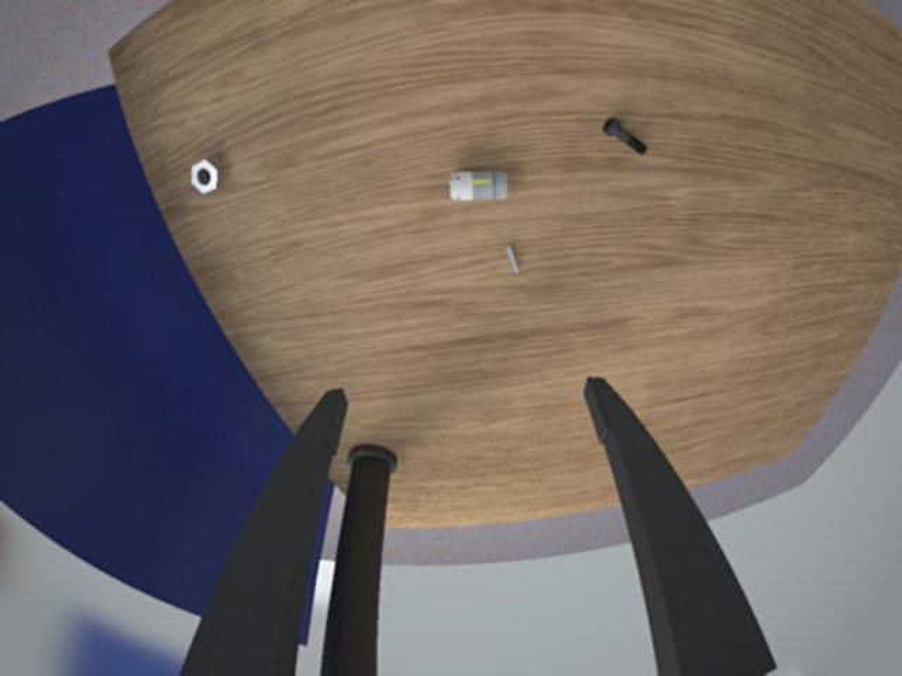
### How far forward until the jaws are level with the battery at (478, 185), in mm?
229 mm from the fingertips.

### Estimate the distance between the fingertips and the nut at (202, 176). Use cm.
Roughly 36.7 cm.

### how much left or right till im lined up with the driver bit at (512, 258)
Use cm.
About 5.9 cm to the right.

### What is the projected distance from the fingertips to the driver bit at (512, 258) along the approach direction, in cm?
Around 24.9 cm to go.

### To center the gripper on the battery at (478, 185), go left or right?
It's right for the battery at (478, 185).

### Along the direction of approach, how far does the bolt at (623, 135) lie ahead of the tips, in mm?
235 mm ahead.

